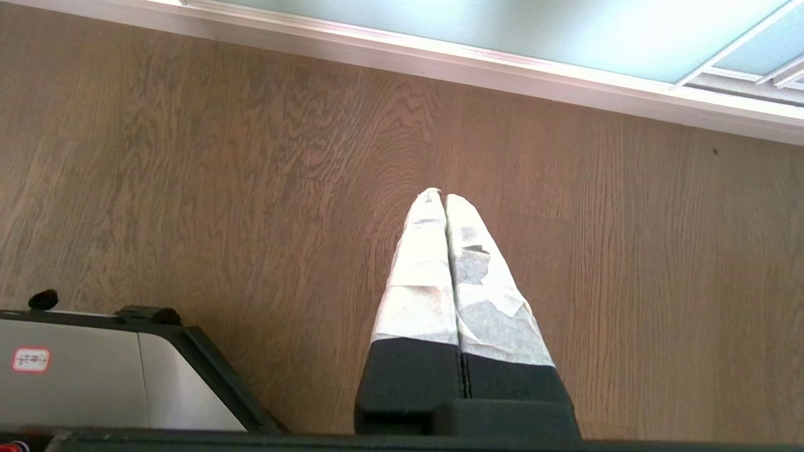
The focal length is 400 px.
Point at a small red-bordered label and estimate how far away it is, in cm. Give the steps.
Pixel: (32, 358)
Edges: (14, 360), (49, 360)
Apparent span = 49 - 14 = 35 px
Physical span: about 3.2 cm
Distance from the camera = focal length * physical span / apparent span = 400 * 3.2 / 35 = 36.6 cm
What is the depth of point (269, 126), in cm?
70.8
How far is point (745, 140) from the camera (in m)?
0.77
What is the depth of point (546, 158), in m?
0.74
